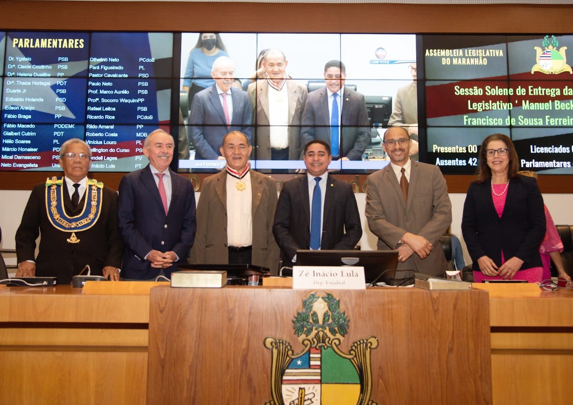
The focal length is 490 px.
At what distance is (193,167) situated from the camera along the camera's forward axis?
5.67m

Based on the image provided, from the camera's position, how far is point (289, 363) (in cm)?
131

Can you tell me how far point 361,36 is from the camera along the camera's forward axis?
591 centimetres

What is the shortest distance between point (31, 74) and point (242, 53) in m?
2.53

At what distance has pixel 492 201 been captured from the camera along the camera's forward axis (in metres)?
2.71

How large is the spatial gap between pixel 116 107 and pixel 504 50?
4.73m

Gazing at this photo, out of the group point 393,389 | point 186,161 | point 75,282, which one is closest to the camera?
point 393,389

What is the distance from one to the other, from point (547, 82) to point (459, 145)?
4.41 ft

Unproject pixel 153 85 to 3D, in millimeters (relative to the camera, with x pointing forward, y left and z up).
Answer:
(5777, 1575, 1389)

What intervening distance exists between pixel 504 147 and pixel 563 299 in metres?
1.45

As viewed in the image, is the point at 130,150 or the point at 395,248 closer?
the point at 395,248

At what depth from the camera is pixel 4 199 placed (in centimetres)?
570

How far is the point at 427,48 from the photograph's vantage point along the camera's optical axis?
5.90 m

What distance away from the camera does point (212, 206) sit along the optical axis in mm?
3177

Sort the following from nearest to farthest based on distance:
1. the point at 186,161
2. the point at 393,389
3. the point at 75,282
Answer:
the point at 393,389
the point at 75,282
the point at 186,161

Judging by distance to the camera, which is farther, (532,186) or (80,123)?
(80,123)

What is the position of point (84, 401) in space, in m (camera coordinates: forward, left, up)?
(1.53, 0.63, -0.62)

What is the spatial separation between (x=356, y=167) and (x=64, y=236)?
3611 mm

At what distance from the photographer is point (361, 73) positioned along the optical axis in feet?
19.0

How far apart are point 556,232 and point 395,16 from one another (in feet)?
12.4

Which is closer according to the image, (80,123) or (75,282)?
(75,282)

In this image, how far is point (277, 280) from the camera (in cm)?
180

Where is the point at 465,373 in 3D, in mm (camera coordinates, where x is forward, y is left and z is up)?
(1310, -480, -457)
